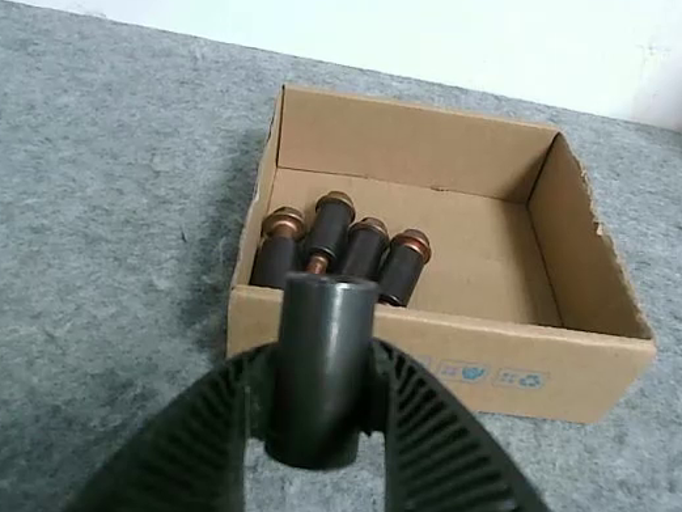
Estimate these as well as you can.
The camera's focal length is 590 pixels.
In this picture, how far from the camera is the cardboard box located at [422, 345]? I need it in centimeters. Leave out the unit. 20.3
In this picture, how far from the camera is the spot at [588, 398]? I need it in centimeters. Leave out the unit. 22.8
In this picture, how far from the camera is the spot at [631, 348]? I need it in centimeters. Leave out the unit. 20.6
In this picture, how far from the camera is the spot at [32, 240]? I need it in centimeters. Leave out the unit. 26.4
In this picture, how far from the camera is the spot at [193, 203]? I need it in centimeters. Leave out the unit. 30.0
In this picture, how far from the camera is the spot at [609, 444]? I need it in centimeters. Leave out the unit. 23.5
